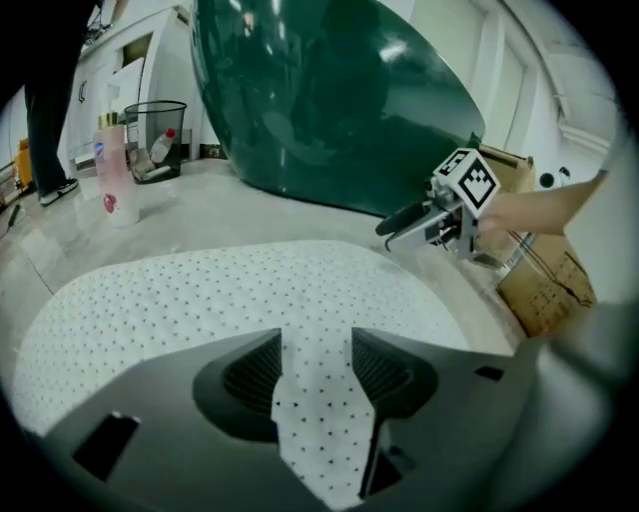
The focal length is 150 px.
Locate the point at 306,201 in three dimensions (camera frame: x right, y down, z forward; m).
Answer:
(-0.042, -0.165, 0.439)

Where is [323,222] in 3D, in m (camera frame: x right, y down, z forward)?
(0.010, -0.081, 0.359)

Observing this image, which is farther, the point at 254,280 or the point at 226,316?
the point at 254,280

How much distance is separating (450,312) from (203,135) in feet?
4.457

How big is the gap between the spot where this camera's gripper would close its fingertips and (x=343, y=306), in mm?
73

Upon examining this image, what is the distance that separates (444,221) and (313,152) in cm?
31.4

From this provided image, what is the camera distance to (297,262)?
220 mm

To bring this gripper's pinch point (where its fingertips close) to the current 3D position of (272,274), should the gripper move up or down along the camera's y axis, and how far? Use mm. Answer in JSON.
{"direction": "up", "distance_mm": 29}

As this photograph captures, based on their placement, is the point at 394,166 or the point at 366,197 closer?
the point at 394,166

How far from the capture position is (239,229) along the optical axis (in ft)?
0.825

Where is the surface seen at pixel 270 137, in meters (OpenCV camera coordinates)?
(-0.115, -0.274, 0.286)

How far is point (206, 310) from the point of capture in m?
0.127

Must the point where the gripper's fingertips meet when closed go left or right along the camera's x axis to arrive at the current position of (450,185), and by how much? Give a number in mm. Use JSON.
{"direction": "right", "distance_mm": 181}

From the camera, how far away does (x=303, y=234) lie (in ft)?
0.960

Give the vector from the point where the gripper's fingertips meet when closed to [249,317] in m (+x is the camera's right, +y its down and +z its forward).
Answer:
(-0.079, 0.009, 0.028)

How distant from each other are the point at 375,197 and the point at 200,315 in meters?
0.499

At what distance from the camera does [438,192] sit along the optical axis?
186mm

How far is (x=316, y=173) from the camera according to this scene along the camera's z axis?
363 mm

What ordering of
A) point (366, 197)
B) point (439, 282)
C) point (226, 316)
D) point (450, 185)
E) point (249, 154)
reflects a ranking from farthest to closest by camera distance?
1. point (366, 197)
2. point (249, 154)
3. point (439, 282)
4. point (450, 185)
5. point (226, 316)

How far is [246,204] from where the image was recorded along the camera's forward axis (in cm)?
33.7

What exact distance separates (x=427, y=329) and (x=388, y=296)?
7.6cm

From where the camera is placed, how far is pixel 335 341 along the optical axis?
0.142 meters

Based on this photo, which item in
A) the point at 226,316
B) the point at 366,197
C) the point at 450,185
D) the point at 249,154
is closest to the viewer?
the point at 226,316

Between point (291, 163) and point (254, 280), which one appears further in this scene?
point (291, 163)

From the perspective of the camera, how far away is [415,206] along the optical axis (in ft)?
0.801

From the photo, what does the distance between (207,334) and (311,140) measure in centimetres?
39.6

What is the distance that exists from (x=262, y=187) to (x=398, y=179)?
1.349 feet
